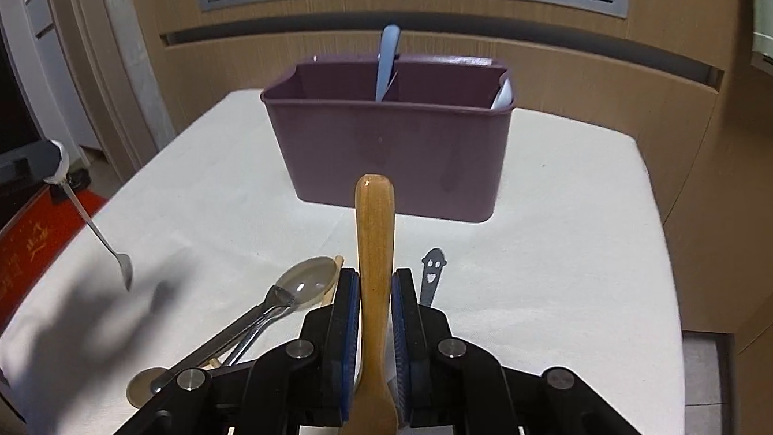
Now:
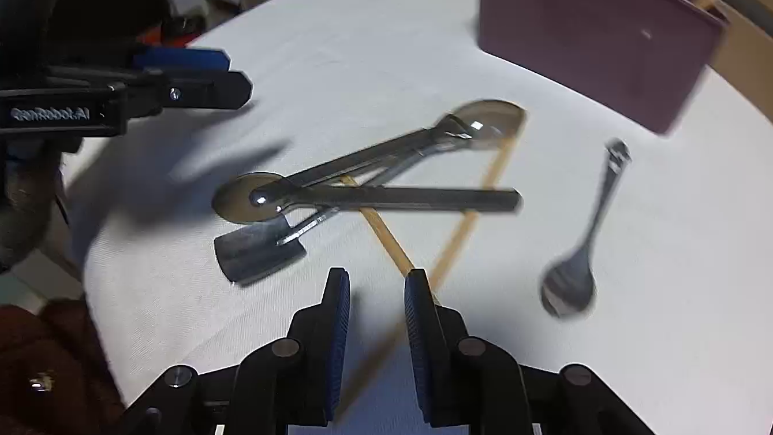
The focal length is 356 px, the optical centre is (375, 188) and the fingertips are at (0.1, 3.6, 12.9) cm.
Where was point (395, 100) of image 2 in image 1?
[234, 279]
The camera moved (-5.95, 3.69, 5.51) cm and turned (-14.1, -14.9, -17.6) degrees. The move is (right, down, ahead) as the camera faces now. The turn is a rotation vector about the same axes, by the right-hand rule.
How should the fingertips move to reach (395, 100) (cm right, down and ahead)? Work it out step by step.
Same point in image 1: (234, 279)
Lens distortion: too large to triangulate
Estimated depth: about 23.1 cm
Right of the camera = (x - centre x) * depth / focal length = (395 - 375) * 23.1 / 356 = 1.3 cm
Down from the camera = (y - centre y) * depth / focal length = (100 - 188) * 23.1 / 356 = -5.7 cm
From the fingertips = (right, down, depth) - fingertips = (1.3, -5.7, 23.1) - (0.1, 3.6, 12.9) = (1.2, -9.3, 10.2) cm
Between the fingers? no
